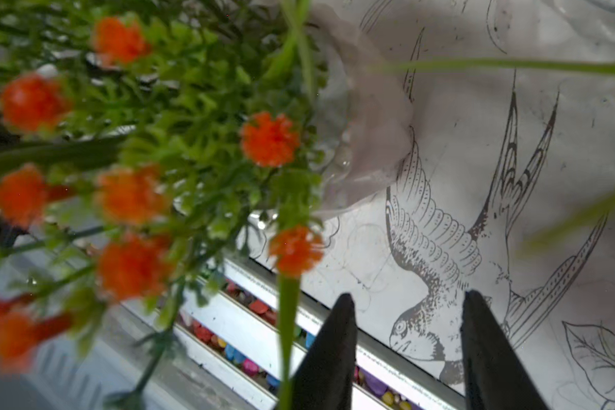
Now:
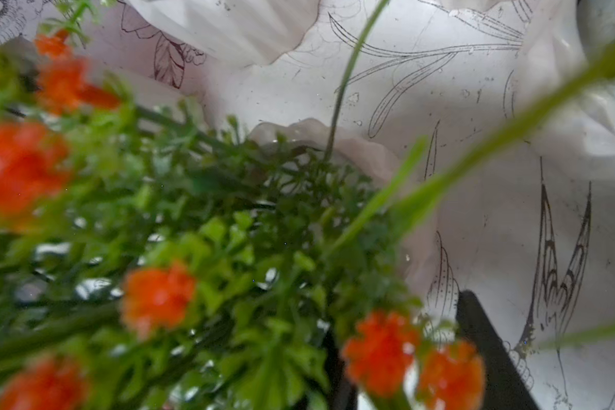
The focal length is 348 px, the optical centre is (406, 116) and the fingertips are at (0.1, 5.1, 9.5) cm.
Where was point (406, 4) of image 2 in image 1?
out of view
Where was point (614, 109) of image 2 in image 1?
out of view
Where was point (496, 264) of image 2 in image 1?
[461, 159]
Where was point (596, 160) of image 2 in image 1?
[549, 50]
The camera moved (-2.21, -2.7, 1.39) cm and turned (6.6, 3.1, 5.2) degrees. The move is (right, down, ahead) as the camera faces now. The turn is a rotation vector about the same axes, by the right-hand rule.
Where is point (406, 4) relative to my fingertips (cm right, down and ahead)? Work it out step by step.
Same point in image 1: out of view, so can't triangulate
Estimated depth ≈ 21.1 cm
Right of the camera ≈ 0.0 cm
Down from the camera ≈ -6.3 cm
Offset = (right, down, depth) − fingertips = (0.0, -6.3, 21.1) − (0.1, 5.1, 9.5) = (-0.1, -11.4, 11.6) cm
Between the fingers? no
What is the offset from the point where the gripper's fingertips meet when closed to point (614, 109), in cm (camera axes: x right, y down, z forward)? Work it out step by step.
Same point in image 1: out of view, so can't triangulate
Estimated depth ≈ 10.4 cm
Right of the camera = (x − centre x) × depth ÷ focal length = (614 − 406) × 10.4 ÷ 348 = 6.2 cm
Down from the camera = (y − centre y) × depth ÷ focal length = (109 − 116) × 10.4 ÷ 348 = -0.2 cm
Offset = (right, down, depth) − fingertips = (6.2, -0.2, 10.4) − (0.1, 5.1, 9.5) = (6.1, -5.3, 0.9) cm
Between the fingers? no
